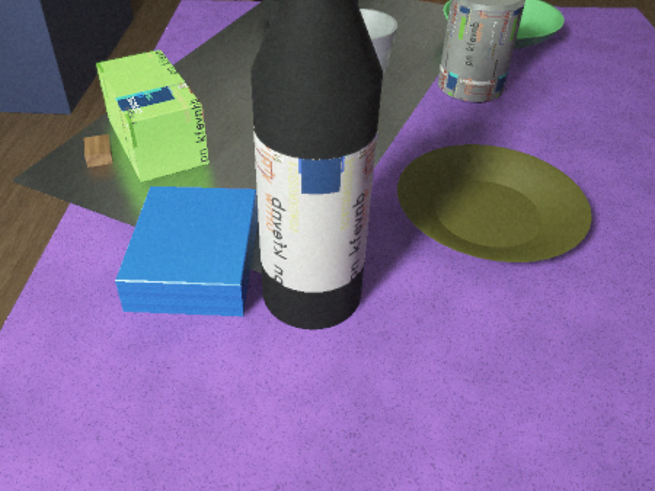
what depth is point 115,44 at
237.0 cm
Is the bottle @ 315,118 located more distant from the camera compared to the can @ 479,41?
no
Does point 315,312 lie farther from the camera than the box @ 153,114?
no
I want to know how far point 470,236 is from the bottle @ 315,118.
24.0 cm
